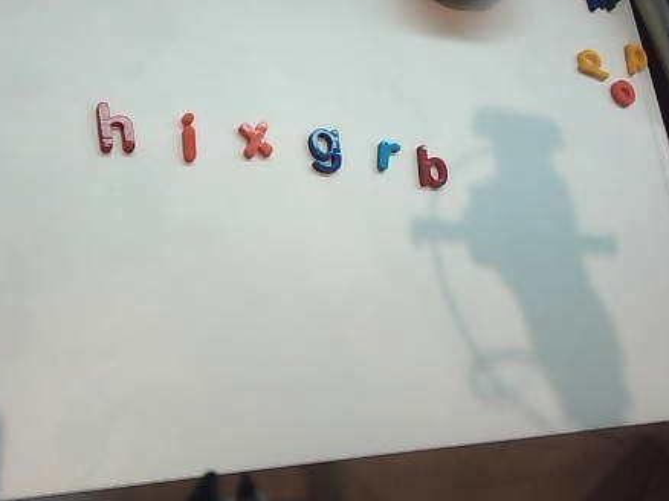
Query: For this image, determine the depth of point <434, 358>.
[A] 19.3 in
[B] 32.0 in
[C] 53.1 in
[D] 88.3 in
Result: [A] 19.3 in
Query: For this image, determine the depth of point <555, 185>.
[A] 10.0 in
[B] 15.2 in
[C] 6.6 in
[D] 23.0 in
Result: [D] 23.0 in
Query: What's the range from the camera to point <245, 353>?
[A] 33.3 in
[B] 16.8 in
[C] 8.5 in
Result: [B] 16.8 in
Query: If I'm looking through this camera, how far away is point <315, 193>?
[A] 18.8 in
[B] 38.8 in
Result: [A] 18.8 in
